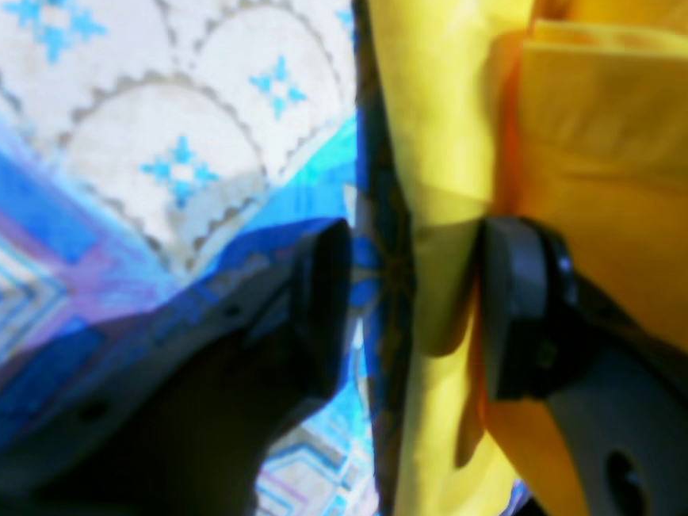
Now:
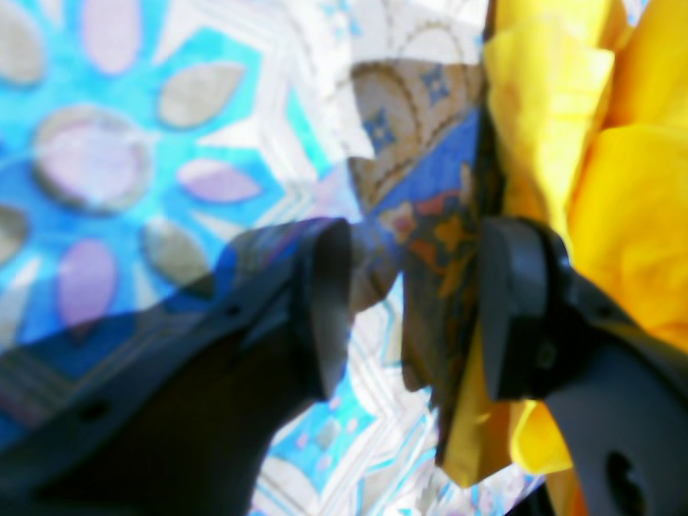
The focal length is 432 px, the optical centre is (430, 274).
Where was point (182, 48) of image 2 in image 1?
out of view
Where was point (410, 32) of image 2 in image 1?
[212, 17]
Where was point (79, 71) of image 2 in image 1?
out of view
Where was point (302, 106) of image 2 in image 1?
[6, 163]
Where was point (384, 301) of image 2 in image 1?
hidden
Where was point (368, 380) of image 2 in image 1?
hidden
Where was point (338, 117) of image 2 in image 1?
[90, 166]
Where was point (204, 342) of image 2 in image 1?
on the gripper
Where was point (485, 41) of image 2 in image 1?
[358, 15]
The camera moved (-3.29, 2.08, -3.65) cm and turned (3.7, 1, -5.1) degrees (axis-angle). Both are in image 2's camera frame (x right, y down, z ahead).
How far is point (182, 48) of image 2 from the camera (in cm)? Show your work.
Same point in image 1: out of view, so can't triangulate
Depth ≈ 7.9 cm
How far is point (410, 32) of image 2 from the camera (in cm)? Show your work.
Same point in image 1: (212, 17)
Lens distortion: small
With the camera's turn undone = (212, 17) rotated by (-3.7, -1, 5.1) degrees = (233, 34)
Parallax in x = 233 − 410 = -177 px
Pixels from centre = 233 − 430 = -197 px
Depth = (focal length × move right − pixels from centre × move ahead) ÷ parallax = (432 × (-3.29) − (-197) × (-3.65)) ÷ (-177) = (-1421.28 − 719.05) ÷ (-177) = -2140.33 ÷ (-177) = 12.1 cm
